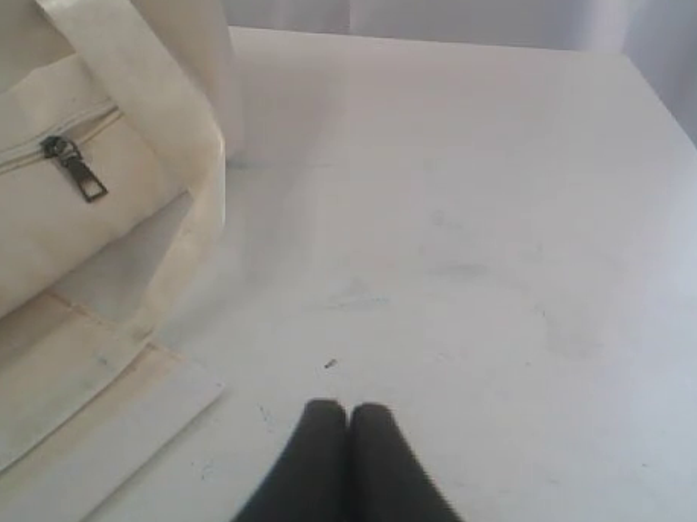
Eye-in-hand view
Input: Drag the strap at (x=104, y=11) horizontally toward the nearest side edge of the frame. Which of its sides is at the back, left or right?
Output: right
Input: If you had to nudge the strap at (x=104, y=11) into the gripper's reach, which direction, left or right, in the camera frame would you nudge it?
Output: right
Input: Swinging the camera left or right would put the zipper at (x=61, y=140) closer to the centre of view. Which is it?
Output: left
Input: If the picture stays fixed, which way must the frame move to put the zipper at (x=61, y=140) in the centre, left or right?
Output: left
